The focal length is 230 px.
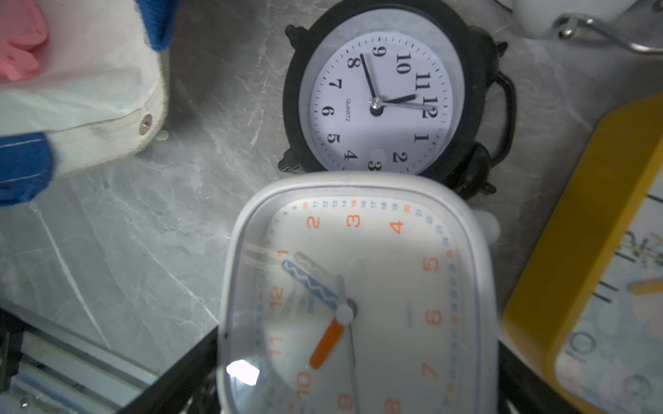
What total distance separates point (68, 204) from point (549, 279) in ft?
1.29

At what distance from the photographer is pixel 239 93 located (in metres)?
0.18

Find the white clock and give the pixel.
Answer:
(358, 287)

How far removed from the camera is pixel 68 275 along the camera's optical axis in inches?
9.10

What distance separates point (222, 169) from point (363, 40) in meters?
0.14

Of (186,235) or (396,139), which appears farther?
(186,235)

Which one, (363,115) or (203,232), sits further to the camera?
(203,232)

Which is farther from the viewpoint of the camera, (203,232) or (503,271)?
(203,232)

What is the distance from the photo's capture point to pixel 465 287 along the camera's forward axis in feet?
0.25

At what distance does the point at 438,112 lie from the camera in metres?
0.12

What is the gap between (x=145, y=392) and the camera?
0.06 meters

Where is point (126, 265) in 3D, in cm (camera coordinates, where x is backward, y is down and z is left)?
(-21.4, 5.5, 19.8)

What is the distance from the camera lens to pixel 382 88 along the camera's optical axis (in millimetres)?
123

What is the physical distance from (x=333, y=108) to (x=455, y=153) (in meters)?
0.07

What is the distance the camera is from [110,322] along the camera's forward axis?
220mm

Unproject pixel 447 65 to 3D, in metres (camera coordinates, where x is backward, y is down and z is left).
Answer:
(-0.112, -0.061, -0.051)

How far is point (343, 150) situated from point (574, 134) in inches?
5.25

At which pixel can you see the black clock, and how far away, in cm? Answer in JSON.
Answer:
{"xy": [377, 104], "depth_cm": 12.1}

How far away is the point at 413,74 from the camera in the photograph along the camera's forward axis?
0.12 m

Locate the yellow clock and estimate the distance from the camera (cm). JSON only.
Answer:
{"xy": [591, 287], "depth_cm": 9.7}
